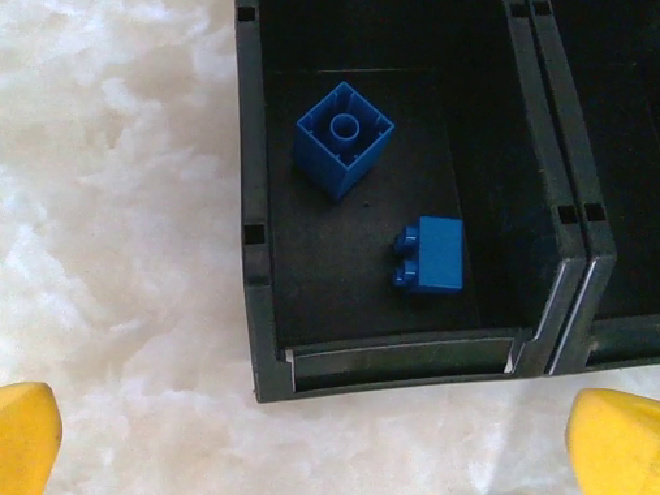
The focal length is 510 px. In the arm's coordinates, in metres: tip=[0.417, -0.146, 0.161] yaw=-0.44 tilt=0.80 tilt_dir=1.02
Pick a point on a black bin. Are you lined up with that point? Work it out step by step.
Black bin: at (634, 22)
Where the gripper would land if it went straight down: (274, 408)
Error right in the image ≈ 0.178 m
Error up in the image ≈ 0.189 m
Image right, in the arm's axes = (cos(yaw), sin(yaw)) = (cos(-0.44), sin(-0.44)) = (0.905, -0.426)
Image up, in the arm's axes = (-sin(yaw), cos(yaw)) = (0.426, 0.905)
Move = error right × image right + error up × image up = 0.178 × (0.905, -0.426) + 0.189 × (0.426, 0.905) = (0.242, 0.095) m
New position = tip + move = (0.417, -0.146) + (0.242, 0.095) = (0.659, -0.051) m
Length of the move = √(0.242² + 0.095²) = 0.260 m
Lined up (within 0.02 m)? 0.260 ≥ 0.02, so no
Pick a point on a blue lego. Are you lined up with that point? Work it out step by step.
Blue lego: at (341, 136)
Where the gripper would land if it went straight down: (274, 408)
Error right in the image ≈ 0.026 m
Error up in the image ≈ 0.119 m
Image right, in the arm's axes = (cos(yaw), sin(yaw)) = (cos(-0.44), sin(-0.44)) = (0.905, -0.426)
Image up, in the arm's axes = (-sin(yaw), cos(yaw)) = (0.426, 0.905)
Move = error right × image right + error up × image up = 0.026 × (0.905, -0.426) + 0.119 × (0.426, 0.905) = (0.074, 0.097) m
New position = tip + move = (0.417, -0.146) + (0.074, 0.097) = (0.491, -0.049) m
Length of the move = √(0.074² + 0.097²) = 0.122 m
Lined up (within 0.02 m)? 0.122 ≥ 0.02, so no
